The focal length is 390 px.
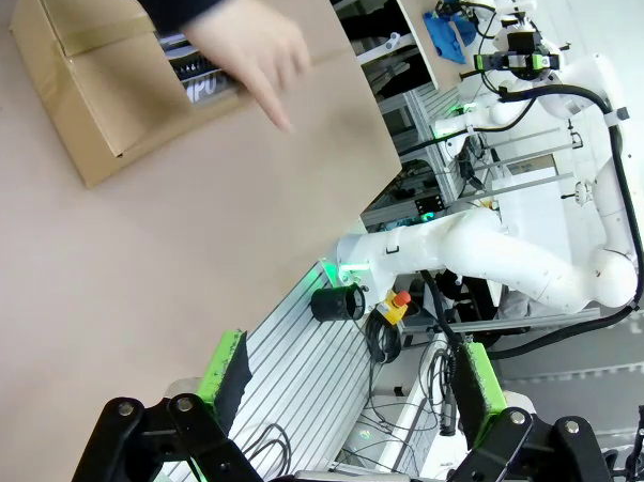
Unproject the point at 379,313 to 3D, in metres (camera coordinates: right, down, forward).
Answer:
(0.162, 0.205, 1.075)

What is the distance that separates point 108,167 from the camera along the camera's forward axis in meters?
0.351

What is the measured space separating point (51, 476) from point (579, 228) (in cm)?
404.8

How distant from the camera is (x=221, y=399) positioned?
0.107m

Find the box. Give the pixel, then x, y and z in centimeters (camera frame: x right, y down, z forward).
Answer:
(101, 89), at (-21.8, -15.1, 32.0)

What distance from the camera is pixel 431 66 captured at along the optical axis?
5.093ft

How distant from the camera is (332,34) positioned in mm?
897

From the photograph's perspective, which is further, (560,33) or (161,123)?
(560,33)

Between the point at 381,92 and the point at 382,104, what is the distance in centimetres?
87.0

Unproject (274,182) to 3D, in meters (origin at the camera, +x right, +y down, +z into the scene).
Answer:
(-0.081, -0.100, 0.652)

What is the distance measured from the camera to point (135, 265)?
435 millimetres

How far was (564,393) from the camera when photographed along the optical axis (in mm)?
2568

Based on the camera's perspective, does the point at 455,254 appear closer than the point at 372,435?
Yes

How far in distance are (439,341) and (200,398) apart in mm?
1160

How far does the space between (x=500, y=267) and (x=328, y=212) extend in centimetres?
36.5

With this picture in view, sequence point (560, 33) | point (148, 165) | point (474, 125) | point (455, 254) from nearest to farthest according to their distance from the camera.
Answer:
point (148, 165) < point (455, 254) < point (474, 125) < point (560, 33)

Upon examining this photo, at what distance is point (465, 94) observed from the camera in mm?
2518

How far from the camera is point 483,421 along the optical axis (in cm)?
9.7
